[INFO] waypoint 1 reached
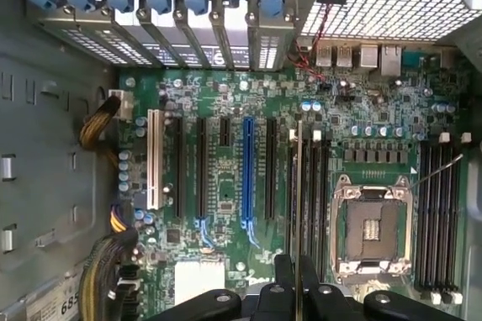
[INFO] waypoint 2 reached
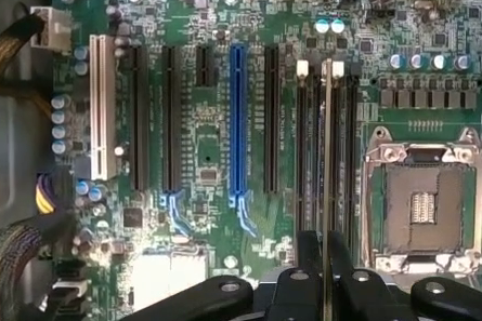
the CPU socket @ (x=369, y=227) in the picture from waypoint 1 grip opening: 8 centimeters
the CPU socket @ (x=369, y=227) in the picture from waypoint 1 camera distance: 31 centimeters
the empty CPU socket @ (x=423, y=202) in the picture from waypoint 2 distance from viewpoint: 27 centimeters
